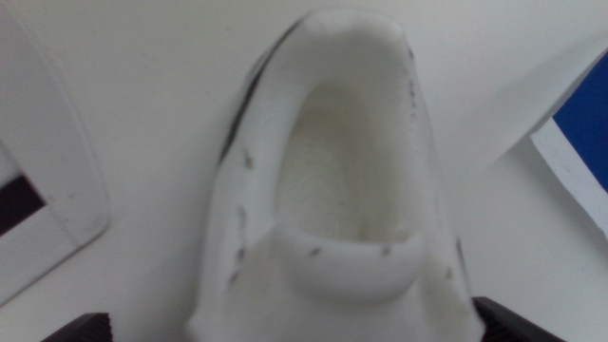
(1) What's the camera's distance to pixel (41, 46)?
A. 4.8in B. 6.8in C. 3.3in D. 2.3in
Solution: A. 4.8in
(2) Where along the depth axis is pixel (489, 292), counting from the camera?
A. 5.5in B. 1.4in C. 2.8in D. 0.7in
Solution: A. 5.5in
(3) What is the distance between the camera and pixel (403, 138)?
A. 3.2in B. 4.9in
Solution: B. 4.9in
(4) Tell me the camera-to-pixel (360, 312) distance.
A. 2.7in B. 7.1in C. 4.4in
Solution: C. 4.4in
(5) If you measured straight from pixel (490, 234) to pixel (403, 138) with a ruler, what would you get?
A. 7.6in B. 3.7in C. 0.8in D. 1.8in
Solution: D. 1.8in
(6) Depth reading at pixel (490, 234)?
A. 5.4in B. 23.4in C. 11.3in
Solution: A. 5.4in
